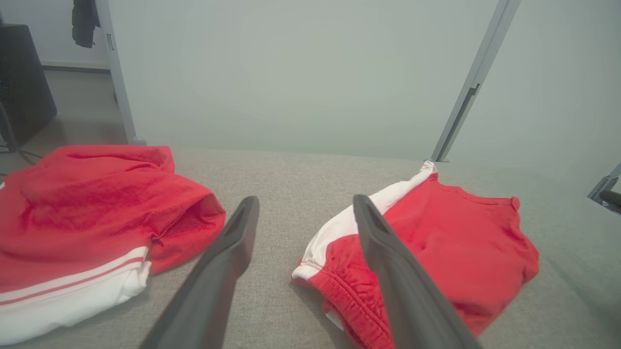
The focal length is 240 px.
<question>Has the point at column 228, row 209 got more than 200 mm of space between it and the camera?
[A] Yes
[B] No</question>
<answer>A</answer>
<question>How far from the camera would you say the point at column 242, row 171 is?
[A] 90 mm
[B] 176 mm
[C] 348 mm
[D] 45 mm</question>
<answer>C</answer>
<question>What's the depth of the point at column 265, row 228 in this frame?
[A] 69 mm
[B] 132 mm
[C] 252 mm
[D] 482 mm</question>
<answer>C</answer>
<question>What's the camera depth reading for the point at column 486, row 101?
[A] 741 mm
[B] 497 mm</question>
<answer>A</answer>
